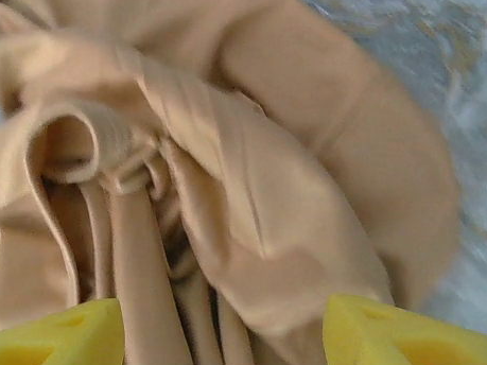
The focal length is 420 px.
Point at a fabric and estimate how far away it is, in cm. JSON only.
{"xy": [204, 159], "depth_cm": 14.6}
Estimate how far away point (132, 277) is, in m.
0.151
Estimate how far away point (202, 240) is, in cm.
15.5
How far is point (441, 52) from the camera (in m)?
0.170
